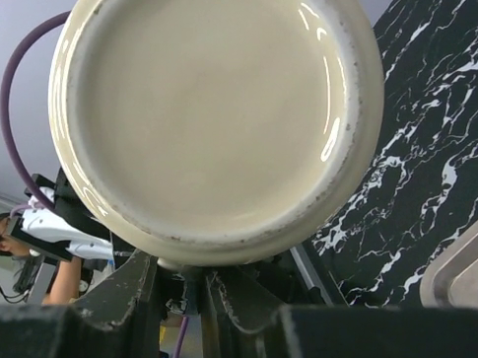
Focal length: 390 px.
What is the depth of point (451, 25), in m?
0.468
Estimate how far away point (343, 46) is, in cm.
8.7
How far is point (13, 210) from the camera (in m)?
0.518
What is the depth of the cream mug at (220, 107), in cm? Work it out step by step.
Physical span ≈ 8.0 cm
Opposite edges: (49, 107), (381, 107)
Span in pixels = 381 - 49 = 332 px
Depth = focal length × physical span / span in pixels = 390 × 8.0 / 332 = 9.4 cm
